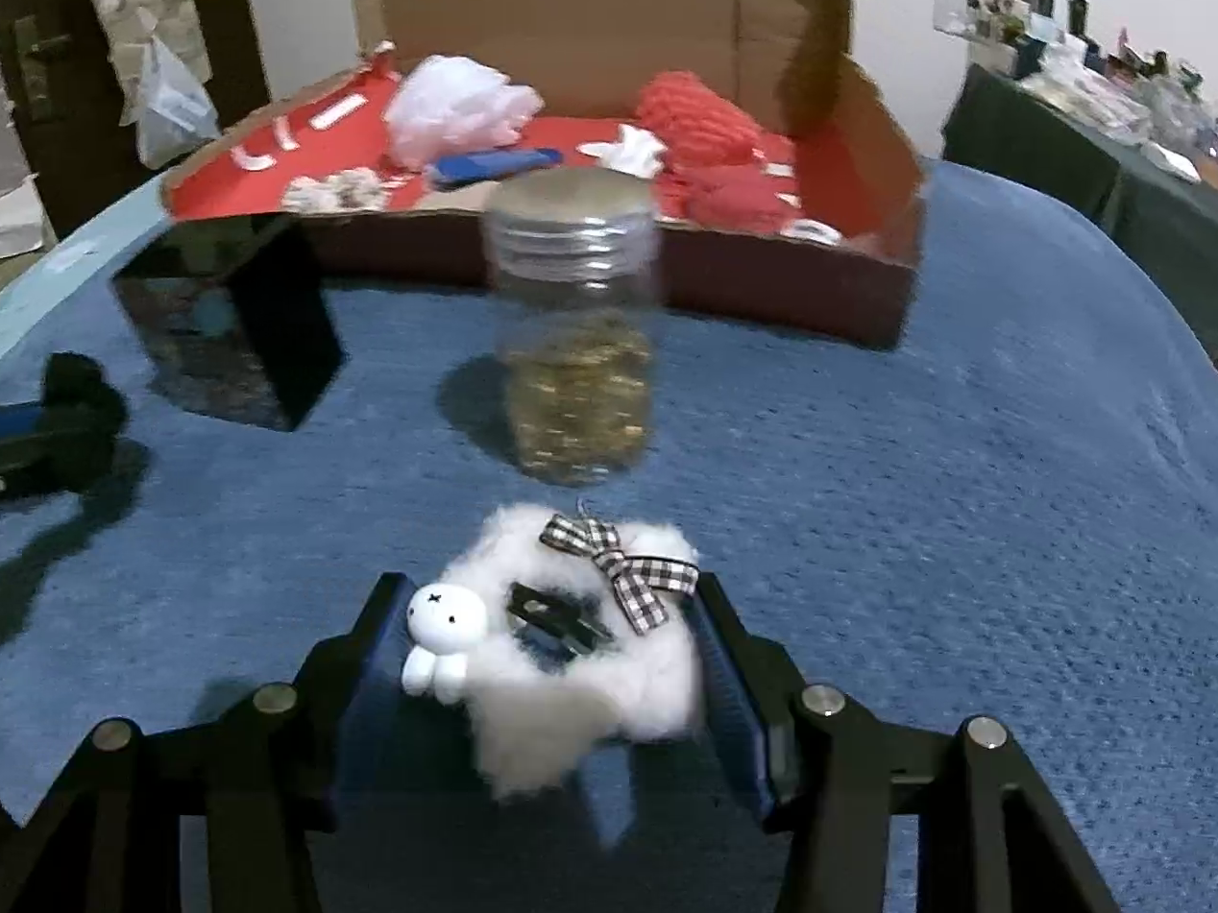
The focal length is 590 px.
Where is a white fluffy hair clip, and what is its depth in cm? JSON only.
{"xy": [536, 721], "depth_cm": 9.2}
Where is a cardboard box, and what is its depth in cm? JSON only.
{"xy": [584, 24], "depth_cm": 35.2}
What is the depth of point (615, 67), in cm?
37.0
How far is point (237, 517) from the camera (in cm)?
16.5
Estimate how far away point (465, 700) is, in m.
0.097
